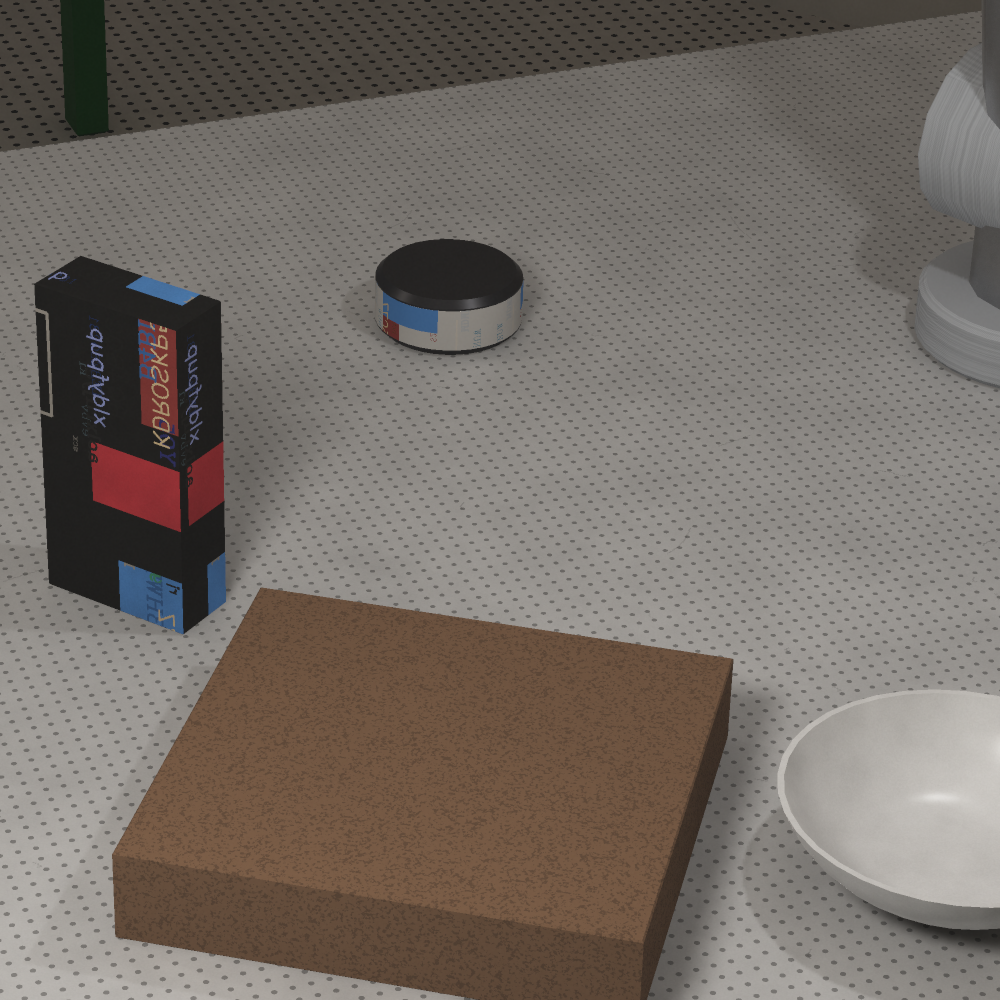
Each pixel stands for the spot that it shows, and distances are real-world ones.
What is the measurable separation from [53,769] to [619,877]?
0.957 ft

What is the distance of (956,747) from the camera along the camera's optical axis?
5.066ft

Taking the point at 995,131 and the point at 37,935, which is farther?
the point at 995,131

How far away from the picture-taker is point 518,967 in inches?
54.99

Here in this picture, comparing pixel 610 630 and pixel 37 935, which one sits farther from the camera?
pixel 610 630

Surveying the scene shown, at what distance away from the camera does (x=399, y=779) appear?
1.47 meters

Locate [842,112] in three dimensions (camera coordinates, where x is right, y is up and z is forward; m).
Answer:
(0.226, 0.255, 2.203)

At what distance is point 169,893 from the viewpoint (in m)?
1.42

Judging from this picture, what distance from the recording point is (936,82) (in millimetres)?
2249

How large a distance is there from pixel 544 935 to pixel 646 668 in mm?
199

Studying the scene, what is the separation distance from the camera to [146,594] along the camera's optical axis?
1.65 m

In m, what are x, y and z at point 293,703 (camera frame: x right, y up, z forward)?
(-0.094, -0.092, 1.516)

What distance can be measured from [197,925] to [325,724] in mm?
122

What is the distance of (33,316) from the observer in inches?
75.84

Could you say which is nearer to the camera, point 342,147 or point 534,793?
point 534,793

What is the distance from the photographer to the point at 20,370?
1.87 metres

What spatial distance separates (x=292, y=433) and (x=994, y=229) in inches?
16.19
